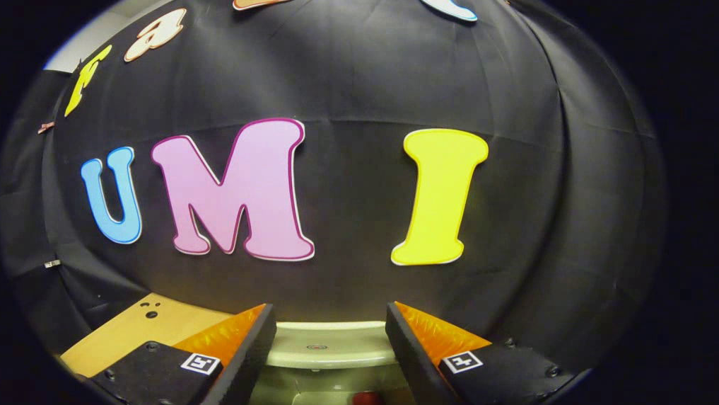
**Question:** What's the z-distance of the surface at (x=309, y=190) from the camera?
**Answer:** 15.4 inches.

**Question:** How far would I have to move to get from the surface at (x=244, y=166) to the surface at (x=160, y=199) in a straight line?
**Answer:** 10.1 inches.

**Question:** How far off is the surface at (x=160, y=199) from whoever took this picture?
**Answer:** 14.6 inches.

